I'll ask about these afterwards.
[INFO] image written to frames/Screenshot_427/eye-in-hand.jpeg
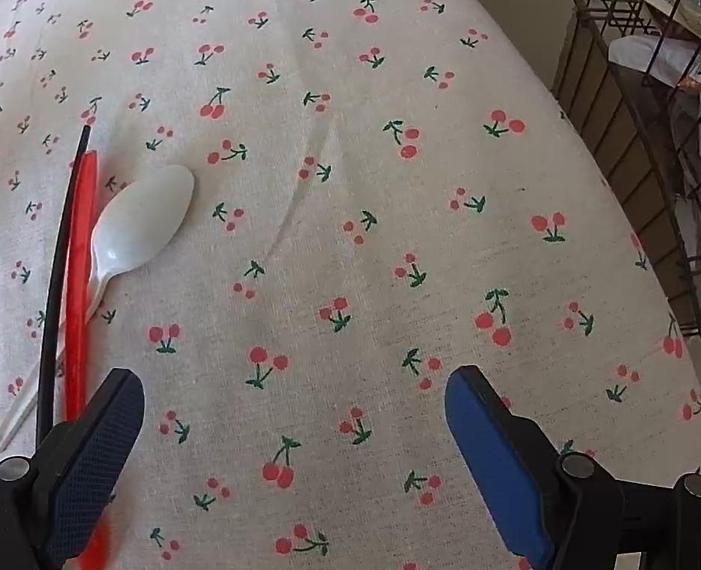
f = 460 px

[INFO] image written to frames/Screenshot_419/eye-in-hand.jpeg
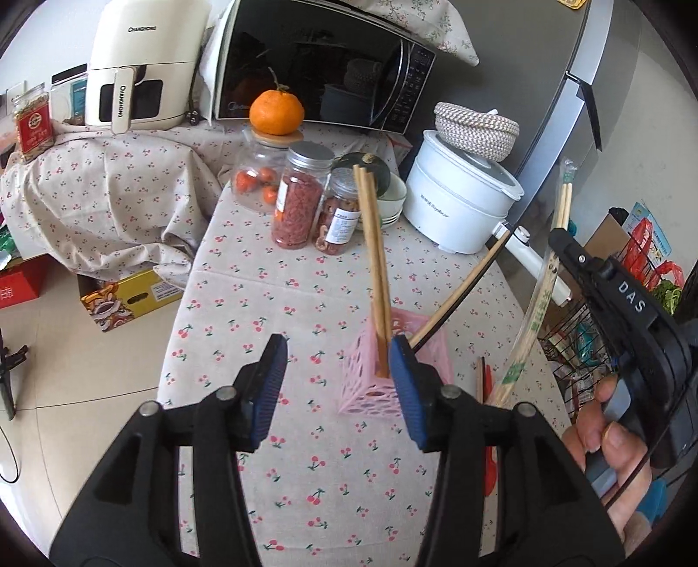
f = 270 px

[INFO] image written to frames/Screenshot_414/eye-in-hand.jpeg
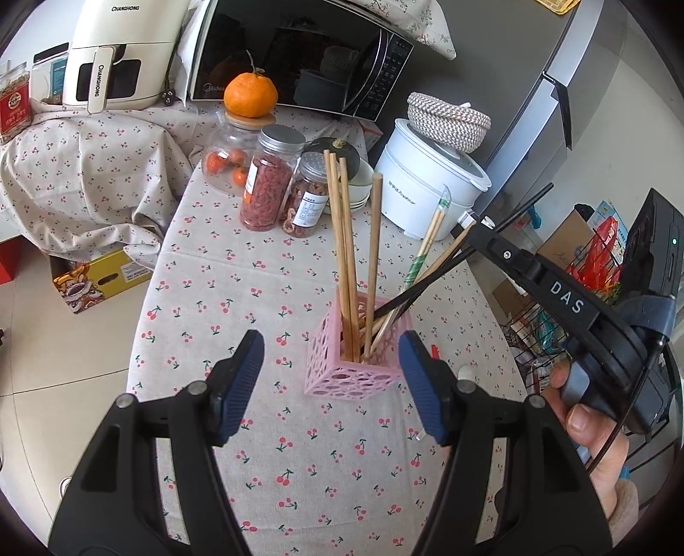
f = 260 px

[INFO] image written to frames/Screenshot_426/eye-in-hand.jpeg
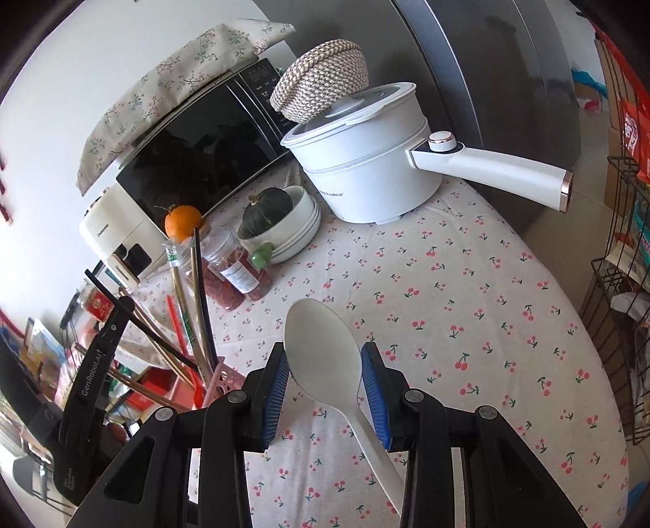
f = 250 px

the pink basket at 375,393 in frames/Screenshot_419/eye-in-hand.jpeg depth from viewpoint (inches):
8
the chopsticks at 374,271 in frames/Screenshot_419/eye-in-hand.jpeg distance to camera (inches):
8
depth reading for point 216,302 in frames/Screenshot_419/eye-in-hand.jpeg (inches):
11
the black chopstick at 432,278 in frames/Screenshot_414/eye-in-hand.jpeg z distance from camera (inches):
9
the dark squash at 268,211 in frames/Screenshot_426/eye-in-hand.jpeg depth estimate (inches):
16
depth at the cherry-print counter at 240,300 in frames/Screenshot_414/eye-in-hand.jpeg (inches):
12
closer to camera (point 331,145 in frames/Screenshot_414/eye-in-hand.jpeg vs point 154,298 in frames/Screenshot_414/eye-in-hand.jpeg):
point 154,298 in frames/Screenshot_414/eye-in-hand.jpeg
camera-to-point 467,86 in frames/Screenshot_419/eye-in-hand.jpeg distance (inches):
22
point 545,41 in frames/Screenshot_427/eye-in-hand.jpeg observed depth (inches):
21
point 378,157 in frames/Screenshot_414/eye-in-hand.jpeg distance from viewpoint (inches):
31
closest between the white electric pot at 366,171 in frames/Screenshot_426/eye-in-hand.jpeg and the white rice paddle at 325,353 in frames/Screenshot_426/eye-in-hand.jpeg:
white rice paddle
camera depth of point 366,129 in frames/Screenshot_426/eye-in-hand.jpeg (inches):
10
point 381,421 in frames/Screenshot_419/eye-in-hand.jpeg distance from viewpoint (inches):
10
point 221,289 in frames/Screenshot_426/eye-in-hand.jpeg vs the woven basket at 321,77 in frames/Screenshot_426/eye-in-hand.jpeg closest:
woven basket at 321,77 in frames/Screenshot_426/eye-in-hand.jpeg
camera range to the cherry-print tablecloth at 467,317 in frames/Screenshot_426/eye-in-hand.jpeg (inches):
9
